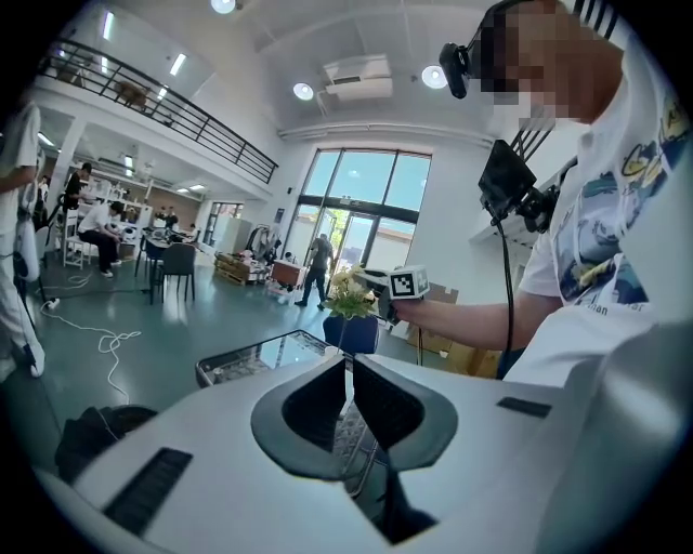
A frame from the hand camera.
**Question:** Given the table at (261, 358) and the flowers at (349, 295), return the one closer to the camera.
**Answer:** the flowers

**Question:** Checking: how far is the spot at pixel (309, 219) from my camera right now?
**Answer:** 4.66m

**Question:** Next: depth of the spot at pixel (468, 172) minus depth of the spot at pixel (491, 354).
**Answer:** 0.63m

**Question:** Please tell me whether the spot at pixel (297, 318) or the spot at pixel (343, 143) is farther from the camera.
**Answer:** the spot at pixel (343, 143)

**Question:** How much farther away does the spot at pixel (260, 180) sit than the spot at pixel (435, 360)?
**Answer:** 1.67m

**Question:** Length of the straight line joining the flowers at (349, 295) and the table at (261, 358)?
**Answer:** 0.50m

